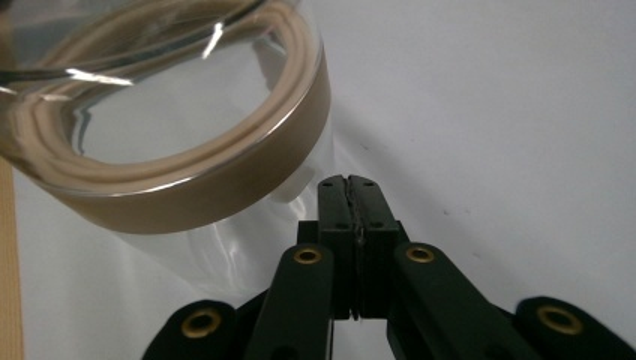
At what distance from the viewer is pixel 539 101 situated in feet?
0.600

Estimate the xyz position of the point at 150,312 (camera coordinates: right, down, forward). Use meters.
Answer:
(-0.073, 0.058, 0.141)

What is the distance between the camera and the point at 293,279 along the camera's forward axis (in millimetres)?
63

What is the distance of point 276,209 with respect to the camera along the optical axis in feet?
0.549

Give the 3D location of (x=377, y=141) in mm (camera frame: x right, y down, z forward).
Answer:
(33, -21, 179)

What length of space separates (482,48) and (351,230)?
0.193 m

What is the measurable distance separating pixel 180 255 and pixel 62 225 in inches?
2.84

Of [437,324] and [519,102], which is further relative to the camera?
[519,102]

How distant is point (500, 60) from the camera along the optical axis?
203 mm

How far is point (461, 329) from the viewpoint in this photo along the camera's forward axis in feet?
0.164

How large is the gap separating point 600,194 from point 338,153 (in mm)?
125

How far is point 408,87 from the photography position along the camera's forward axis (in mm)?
198

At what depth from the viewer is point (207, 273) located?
0.143 metres

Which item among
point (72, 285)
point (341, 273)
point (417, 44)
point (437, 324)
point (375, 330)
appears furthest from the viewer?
point (417, 44)

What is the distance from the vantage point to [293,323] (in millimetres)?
52

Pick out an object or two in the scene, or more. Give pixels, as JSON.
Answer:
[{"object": "lid band", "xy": [224, 188]}]

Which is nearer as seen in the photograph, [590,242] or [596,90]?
[590,242]

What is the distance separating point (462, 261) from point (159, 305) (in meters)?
0.133
